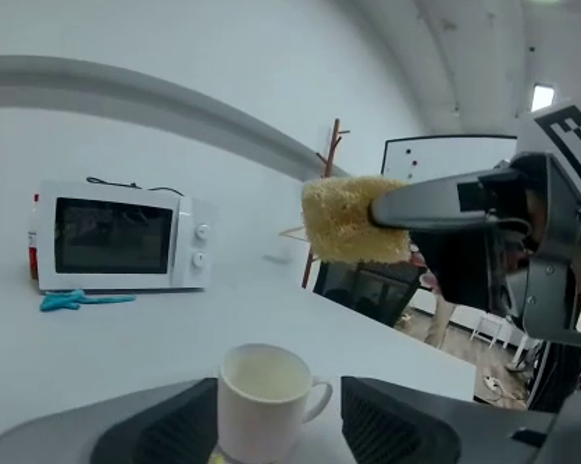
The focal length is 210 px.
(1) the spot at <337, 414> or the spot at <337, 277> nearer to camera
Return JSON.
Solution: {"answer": "spot at <337, 414>"}
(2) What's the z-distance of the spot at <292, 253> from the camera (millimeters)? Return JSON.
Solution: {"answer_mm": 1409}
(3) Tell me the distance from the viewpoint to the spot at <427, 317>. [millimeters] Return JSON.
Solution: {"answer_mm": 2853}
